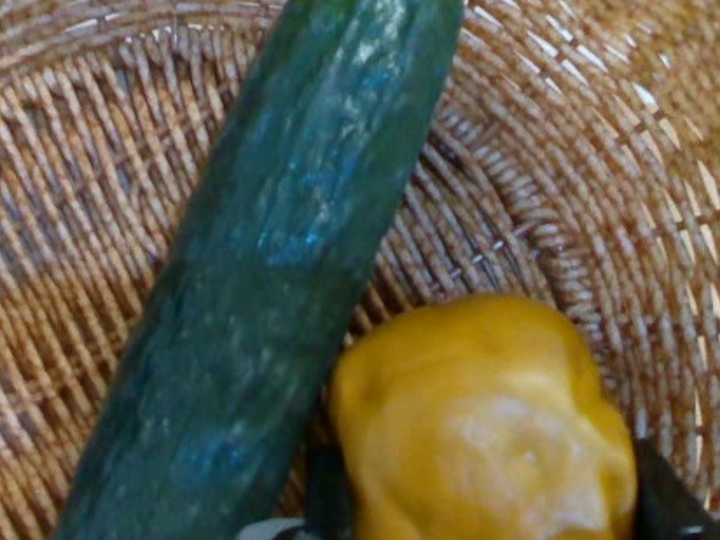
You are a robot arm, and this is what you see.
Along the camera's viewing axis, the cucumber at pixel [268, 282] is 0.196 m out.
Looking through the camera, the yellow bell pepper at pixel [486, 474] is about 0.174 m away.
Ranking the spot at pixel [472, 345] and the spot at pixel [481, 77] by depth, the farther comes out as the spot at pixel [481, 77].
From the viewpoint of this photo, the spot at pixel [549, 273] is 0.238 m away.
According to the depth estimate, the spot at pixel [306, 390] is 0.200 m from the camera.
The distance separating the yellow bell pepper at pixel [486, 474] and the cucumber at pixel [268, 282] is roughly 0.054 m.
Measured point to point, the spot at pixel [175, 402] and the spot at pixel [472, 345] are 0.055 m apart.
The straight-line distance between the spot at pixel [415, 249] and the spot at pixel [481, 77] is 0.039 m.
